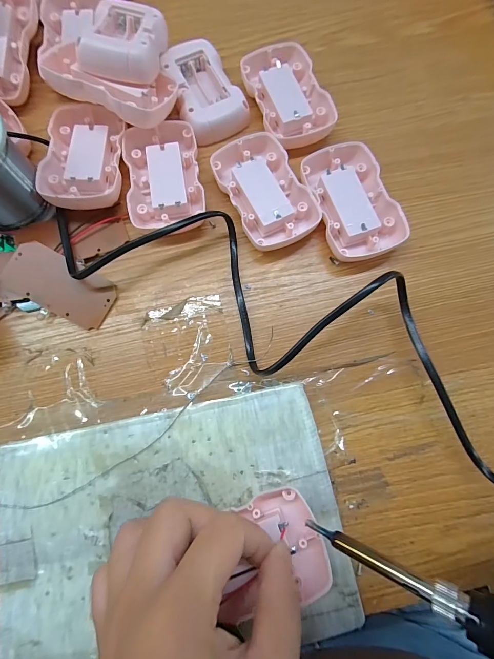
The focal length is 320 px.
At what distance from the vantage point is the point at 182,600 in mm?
115

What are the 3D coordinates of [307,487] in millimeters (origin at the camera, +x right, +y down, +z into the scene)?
(37, 96, 194)

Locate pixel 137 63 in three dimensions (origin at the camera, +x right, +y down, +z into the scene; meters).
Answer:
(-0.076, -0.184, 0.220)

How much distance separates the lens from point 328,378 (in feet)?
0.70

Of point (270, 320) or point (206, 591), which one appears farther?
point (270, 320)

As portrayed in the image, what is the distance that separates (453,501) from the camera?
199 millimetres

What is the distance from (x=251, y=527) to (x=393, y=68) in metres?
0.36

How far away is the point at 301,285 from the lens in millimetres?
230

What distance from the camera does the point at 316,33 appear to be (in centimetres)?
28.6

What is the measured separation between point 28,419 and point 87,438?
0.04 metres

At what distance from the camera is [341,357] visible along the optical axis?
0.718 feet

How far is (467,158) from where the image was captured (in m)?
0.25

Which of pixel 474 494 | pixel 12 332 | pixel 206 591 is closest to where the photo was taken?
pixel 206 591

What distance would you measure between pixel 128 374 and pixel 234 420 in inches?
3.07

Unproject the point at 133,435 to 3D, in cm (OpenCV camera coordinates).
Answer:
(-7.2, 6.7, 20.1)

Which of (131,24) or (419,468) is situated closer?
(419,468)

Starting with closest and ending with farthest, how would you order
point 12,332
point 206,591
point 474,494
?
point 206,591
point 474,494
point 12,332

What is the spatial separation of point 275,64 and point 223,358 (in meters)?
0.24

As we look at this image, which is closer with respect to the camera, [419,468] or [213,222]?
[419,468]

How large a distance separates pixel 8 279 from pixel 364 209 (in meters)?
0.25

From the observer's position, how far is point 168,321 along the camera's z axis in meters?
0.22

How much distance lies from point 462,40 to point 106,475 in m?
0.45

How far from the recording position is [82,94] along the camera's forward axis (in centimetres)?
22.4
